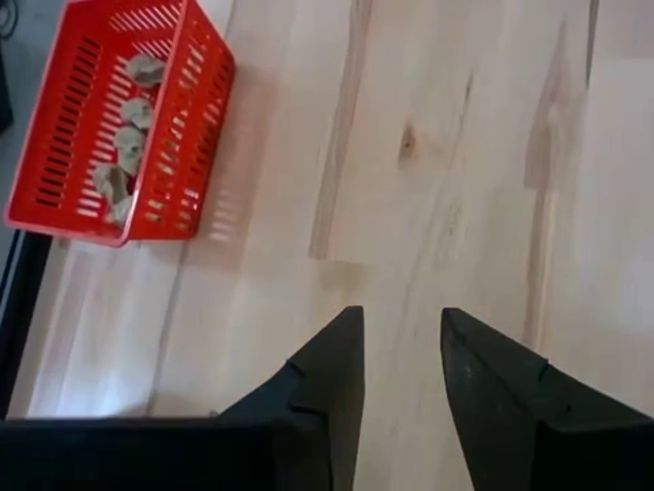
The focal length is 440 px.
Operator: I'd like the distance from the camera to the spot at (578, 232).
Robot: about 18.6 centimeters
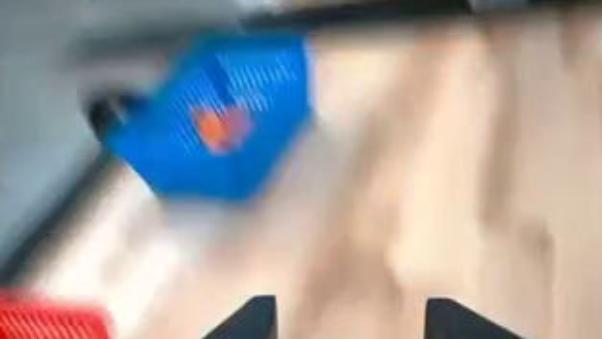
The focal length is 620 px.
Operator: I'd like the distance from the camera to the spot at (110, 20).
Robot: about 374.4 centimeters
